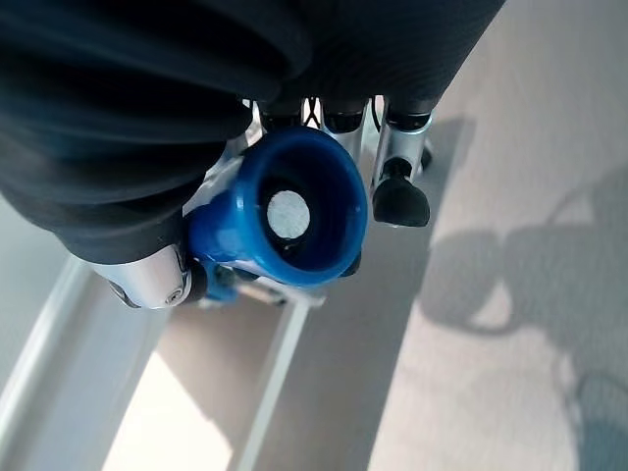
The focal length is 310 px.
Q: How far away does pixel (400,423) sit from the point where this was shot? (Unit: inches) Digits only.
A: 20.5
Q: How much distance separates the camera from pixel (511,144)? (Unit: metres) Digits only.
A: 0.565
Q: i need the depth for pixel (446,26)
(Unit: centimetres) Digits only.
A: 6.9
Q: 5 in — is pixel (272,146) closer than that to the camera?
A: Yes
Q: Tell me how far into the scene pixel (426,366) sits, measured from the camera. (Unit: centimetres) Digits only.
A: 52.3
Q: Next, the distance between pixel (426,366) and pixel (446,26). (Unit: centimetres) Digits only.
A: 54.7
